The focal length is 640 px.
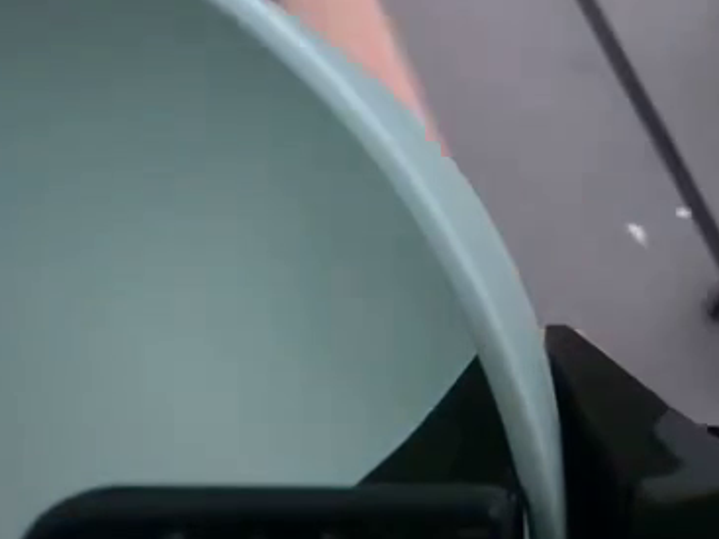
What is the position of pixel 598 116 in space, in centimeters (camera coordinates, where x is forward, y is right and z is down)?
(164.4, 65.0, -41.7)

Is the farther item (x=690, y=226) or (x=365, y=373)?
(x=690, y=226)

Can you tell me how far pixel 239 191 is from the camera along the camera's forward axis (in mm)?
124

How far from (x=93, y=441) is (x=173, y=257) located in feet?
0.145

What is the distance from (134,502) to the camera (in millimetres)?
38

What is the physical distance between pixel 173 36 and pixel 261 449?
0.081m

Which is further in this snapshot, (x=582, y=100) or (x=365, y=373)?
(x=582, y=100)

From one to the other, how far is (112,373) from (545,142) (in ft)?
5.172

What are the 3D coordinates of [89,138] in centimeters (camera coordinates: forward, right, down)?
(12.7, -5.0, -2.5)

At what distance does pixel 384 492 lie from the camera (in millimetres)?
36

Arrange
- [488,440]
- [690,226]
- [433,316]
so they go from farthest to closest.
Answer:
[690,226] → [433,316] → [488,440]

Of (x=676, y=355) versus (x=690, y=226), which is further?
(x=690, y=226)

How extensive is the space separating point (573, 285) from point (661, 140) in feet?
1.825

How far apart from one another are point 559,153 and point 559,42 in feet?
1.198

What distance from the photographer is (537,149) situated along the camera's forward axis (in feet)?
5.151

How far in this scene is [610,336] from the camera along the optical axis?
1.439 meters

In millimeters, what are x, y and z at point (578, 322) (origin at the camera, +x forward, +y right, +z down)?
(1435, 513, 125)

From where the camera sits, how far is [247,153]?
11.9cm

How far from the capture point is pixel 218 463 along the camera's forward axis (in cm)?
13.9

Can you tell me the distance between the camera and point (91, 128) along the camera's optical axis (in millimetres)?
125

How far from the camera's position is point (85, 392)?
14.5cm

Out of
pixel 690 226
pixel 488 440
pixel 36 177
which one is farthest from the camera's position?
pixel 690 226
